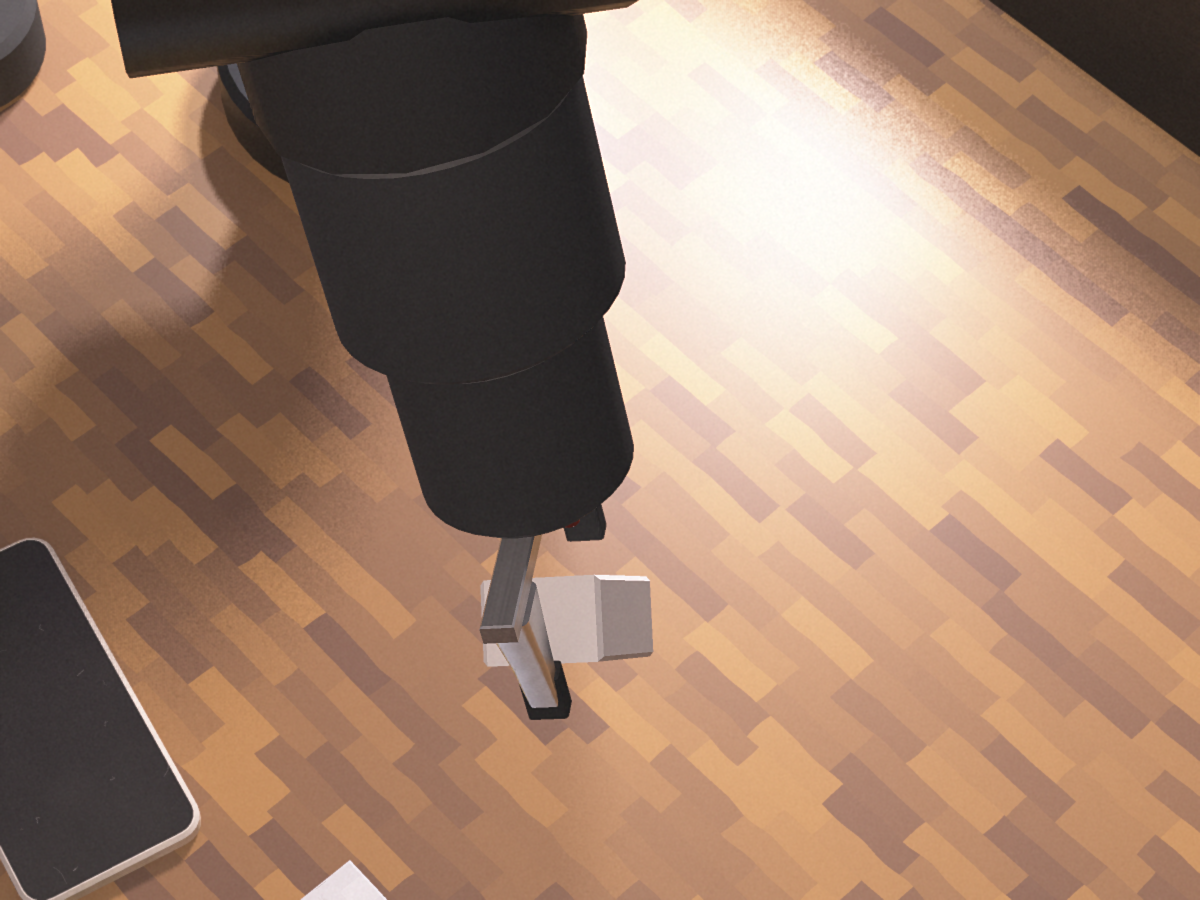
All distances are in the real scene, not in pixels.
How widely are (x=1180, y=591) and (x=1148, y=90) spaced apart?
24.3 cm

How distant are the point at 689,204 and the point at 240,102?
195 mm

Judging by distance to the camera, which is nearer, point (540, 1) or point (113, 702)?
point (540, 1)

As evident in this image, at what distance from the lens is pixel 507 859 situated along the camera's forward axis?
1.012 m

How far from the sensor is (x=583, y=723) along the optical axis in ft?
3.422

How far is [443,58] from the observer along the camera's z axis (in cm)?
59.7

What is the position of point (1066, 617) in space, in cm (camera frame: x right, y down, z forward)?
(18.1, 6.5, 107.1)

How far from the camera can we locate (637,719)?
104.4cm

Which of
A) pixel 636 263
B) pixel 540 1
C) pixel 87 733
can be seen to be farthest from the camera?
pixel 636 263

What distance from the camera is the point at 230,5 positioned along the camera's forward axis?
570 mm

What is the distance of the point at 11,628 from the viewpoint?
3.455 ft

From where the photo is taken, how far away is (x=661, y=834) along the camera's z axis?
3.341 ft

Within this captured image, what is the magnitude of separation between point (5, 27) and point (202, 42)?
634 mm

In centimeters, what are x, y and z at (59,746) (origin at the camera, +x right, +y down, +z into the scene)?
(-20.1, 11.0, 102.6)

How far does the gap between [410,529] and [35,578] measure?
0.146m

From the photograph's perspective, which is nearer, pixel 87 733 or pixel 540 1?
pixel 540 1

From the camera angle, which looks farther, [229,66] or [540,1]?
[229,66]

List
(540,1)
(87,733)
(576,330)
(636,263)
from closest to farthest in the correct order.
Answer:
(540,1), (576,330), (87,733), (636,263)

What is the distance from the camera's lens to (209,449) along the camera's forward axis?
1.109 meters

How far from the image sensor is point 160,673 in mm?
1053

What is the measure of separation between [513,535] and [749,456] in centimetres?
42.2

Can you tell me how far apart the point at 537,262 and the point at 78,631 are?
46.6cm

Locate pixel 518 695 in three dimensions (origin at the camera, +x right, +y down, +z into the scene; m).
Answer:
(-0.031, 0.093, 1.049)
